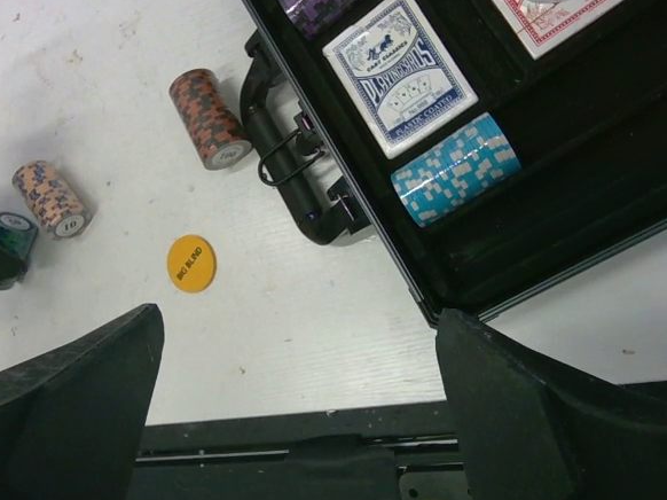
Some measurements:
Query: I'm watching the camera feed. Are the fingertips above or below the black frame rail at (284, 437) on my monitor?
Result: above
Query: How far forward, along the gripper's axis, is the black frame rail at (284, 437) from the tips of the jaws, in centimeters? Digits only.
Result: 5.9
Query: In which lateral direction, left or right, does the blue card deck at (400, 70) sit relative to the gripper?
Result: right
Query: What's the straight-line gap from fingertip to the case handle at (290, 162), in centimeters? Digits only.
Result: 22.5
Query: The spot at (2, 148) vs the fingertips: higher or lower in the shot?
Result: higher
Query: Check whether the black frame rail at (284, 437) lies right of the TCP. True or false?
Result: false
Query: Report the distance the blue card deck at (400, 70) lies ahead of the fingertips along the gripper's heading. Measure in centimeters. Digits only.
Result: 21.0
